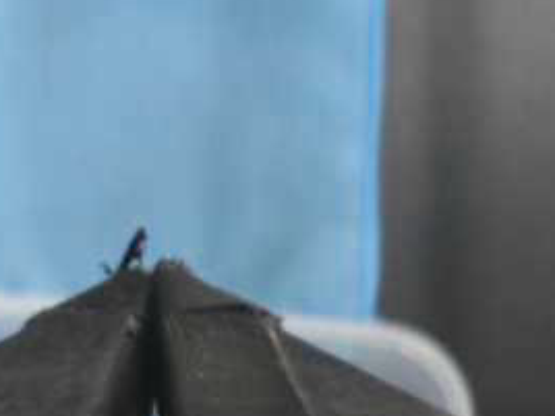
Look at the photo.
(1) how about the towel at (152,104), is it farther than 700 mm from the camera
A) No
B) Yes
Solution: A
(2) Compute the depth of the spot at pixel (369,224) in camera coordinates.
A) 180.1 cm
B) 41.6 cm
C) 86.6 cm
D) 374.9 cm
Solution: B
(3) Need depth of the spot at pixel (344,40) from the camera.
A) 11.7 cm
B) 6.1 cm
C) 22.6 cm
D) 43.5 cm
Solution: D
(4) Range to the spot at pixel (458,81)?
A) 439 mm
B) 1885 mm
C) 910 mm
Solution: A
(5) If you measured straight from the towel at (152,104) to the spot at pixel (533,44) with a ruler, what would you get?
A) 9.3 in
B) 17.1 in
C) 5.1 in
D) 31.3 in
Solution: C
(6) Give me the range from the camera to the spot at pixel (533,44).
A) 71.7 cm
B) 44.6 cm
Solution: B
